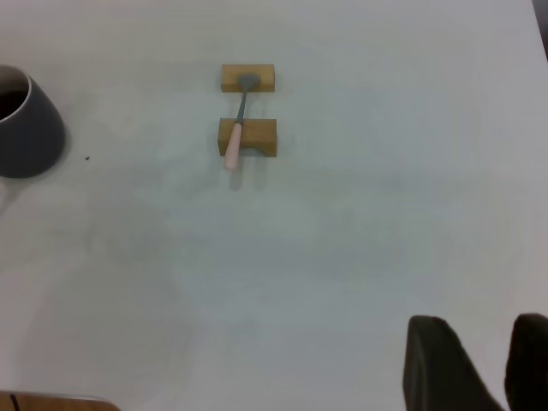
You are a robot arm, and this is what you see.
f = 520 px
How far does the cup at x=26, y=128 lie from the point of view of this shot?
About 49.6 centimeters
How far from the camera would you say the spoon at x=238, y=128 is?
About 54.2 centimeters
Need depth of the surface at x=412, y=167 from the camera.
About 55.5 centimeters
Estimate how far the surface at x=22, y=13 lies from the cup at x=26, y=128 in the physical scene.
About 25.3 centimeters
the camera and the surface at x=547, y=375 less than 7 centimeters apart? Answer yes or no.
No
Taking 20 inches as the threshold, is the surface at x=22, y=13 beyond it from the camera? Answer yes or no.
Yes
